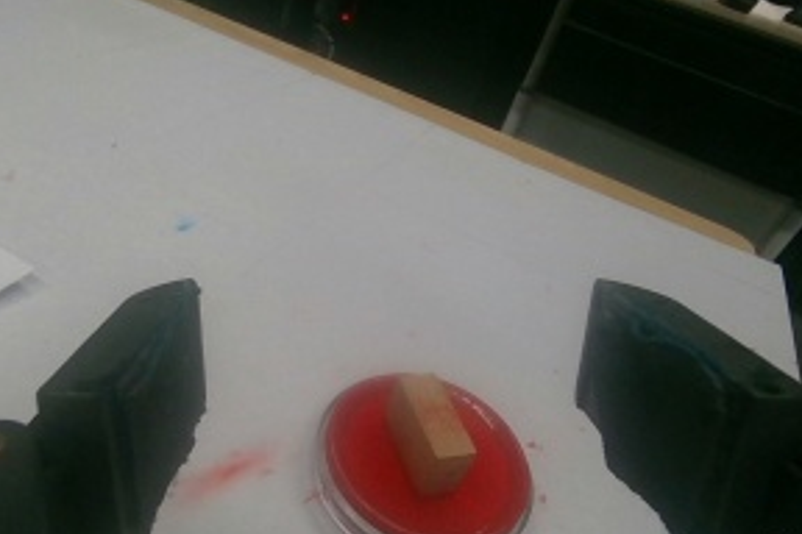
**The red dish located at (366,490) to the wooden block located at (433,432), how far? Give it in inches. Round it.**
1 inch

